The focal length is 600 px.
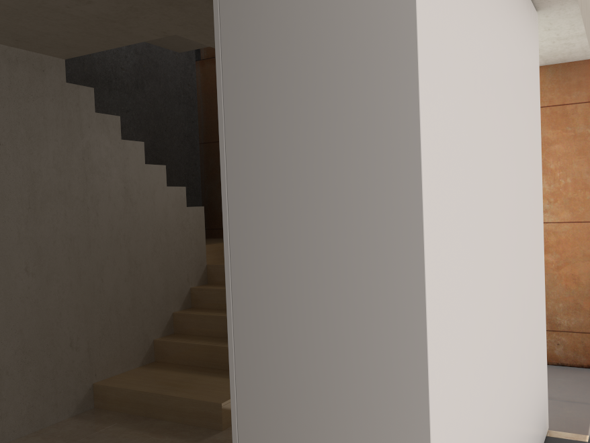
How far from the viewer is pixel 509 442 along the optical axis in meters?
2.42

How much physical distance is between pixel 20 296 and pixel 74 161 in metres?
1.02

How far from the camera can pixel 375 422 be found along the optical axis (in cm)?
154

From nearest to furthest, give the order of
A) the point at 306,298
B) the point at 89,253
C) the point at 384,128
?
the point at 384,128, the point at 306,298, the point at 89,253

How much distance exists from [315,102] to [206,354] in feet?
11.2

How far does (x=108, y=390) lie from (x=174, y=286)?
1130 millimetres

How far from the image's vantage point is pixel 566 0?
3339 mm

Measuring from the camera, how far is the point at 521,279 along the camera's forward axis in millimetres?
2781

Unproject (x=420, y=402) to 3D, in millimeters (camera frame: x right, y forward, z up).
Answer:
(312, 1475, -448)

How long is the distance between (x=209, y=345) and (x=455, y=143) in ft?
10.9

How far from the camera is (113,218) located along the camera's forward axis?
454 centimetres

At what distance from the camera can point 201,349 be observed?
465cm

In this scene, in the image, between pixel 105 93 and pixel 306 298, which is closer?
pixel 306 298

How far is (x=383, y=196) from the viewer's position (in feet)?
4.92

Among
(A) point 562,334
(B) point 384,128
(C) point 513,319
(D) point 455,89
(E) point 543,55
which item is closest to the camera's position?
(B) point 384,128

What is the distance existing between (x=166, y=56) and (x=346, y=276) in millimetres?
5331

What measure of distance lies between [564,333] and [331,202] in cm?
417

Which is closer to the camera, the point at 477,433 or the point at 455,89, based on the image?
the point at 455,89

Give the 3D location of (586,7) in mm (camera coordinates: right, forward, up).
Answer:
(2020, 4141, 1482)

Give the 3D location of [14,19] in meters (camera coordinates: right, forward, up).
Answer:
(-1.55, 3.30, 1.11)

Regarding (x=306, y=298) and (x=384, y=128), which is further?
(x=306, y=298)

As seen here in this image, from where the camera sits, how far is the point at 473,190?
76.1 inches

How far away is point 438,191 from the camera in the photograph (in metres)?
1.57
